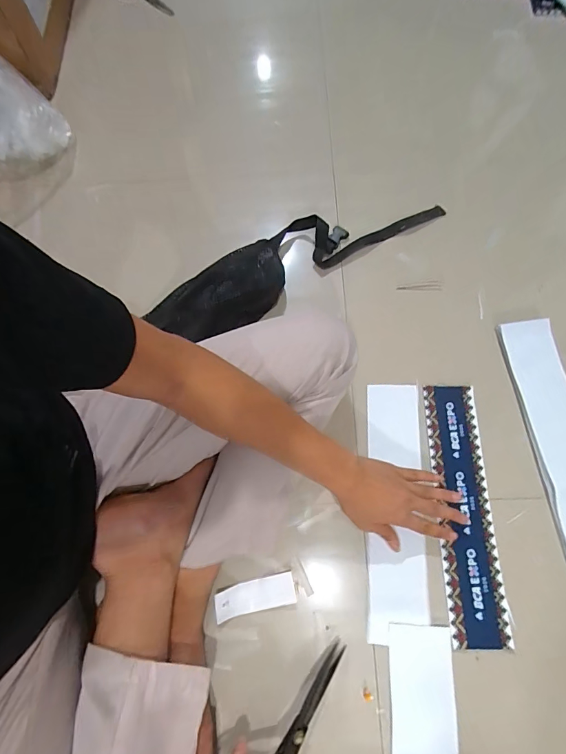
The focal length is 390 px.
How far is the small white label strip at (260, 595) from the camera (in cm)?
50.1
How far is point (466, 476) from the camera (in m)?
0.542
